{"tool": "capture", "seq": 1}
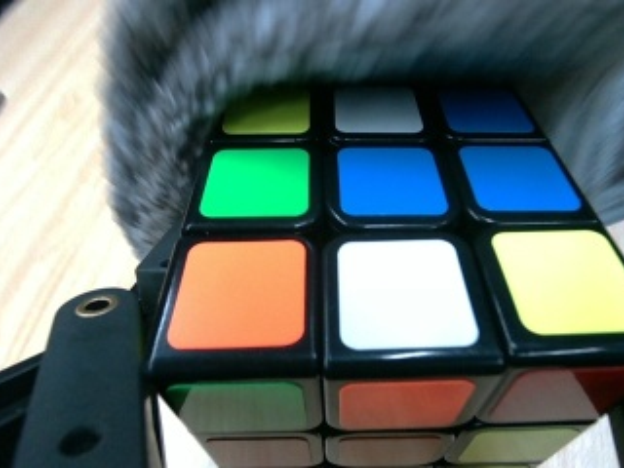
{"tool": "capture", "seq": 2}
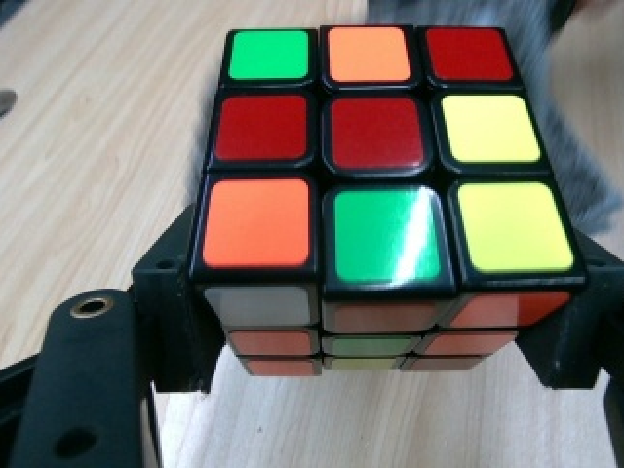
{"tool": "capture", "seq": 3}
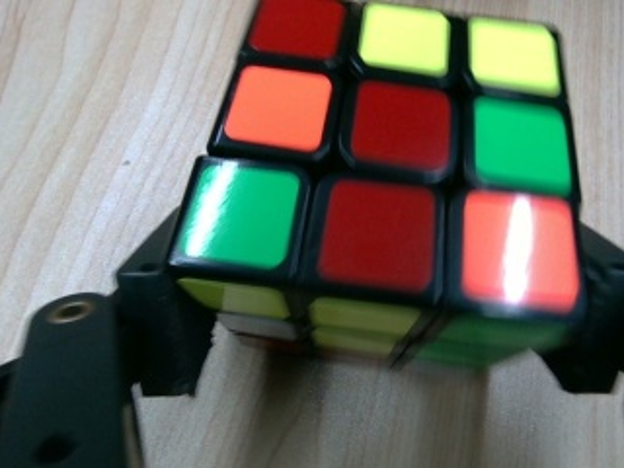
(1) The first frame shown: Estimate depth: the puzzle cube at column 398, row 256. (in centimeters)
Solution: 6.8 centimetres.
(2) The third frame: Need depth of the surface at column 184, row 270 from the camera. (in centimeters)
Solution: Maybe 5.9 centimetres.
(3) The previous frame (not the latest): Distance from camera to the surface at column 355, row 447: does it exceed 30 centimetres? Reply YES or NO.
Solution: NO
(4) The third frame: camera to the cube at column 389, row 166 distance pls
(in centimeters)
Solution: Roughly 6.0 centimetres.
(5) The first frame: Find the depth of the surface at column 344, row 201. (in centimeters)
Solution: Depth: 7.4 centimetres.
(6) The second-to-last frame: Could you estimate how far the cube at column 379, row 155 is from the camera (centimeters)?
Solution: Close to 7.6 centimetres.
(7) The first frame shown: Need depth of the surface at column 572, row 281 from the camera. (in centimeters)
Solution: 6.3 centimetres from the camera.
